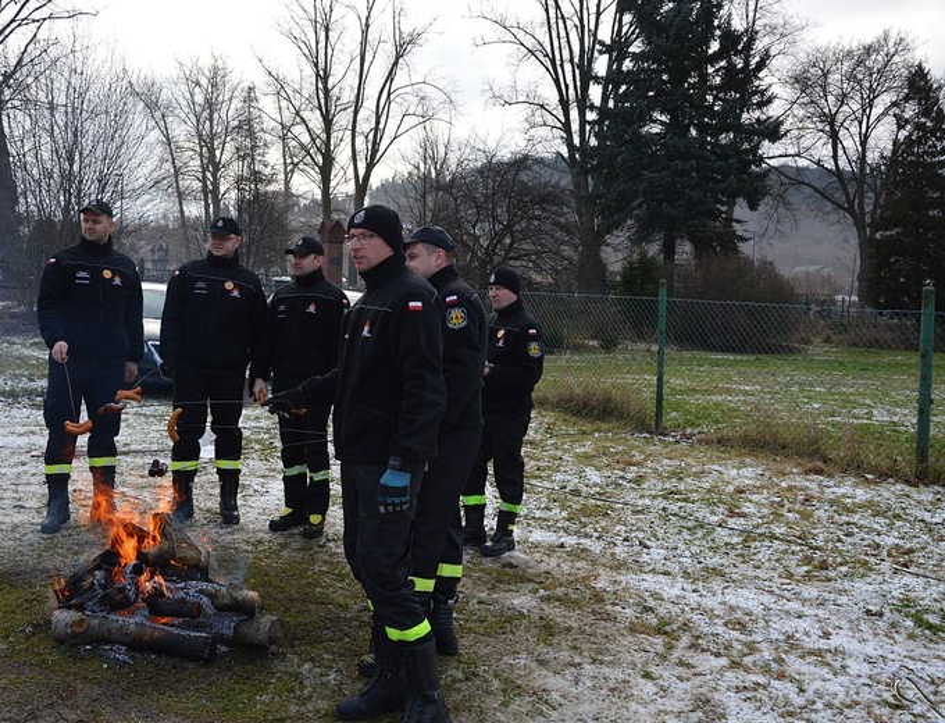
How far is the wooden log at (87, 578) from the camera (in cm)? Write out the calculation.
Endpoints: (58, 605), (115, 551)
Actual span ≈ 38.4 cm
Apparent span = √((115 − 58)² + (605 − 551)²) = 79 px
Focal length ≈ 800 px
Distance from the camera = focal length × actual span ÷ apparent span = 800 × 38.4 ÷ 79 = 388.9 cm
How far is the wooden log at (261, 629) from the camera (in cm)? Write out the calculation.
Endpoints: (233, 633), (283, 633)
Actual span ≈ 23.0 cm
Apparent span = 283 − 233 = 50 px
Distance from the camera = focal length × actual span ÷ apparent span = 800 × 23.0 ÷ 50 = 368.0 cm
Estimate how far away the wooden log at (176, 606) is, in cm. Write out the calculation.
Endpoints: (145, 605), (202, 608)
Actual span ≈ 26.6 cm
Apparent span = √((202 − 145)² + (608 − 605)²) = 57 px
Distance from the camera = focal length × actual span ÷ apparent span = 800 × 26.6 ÷ 57 = 373.3 cm
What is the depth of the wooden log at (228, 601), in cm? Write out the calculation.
Endpoints: (195, 591), (262, 602)
Actual span ≈ 32.2 cm
Apparent span = √((262 − 195)² + (602 − 591)²) = 68 px
Distance from the camera = focal length × actual span ÷ apparent span = 800 × 32.2 ÷ 68 = 378.8 cm
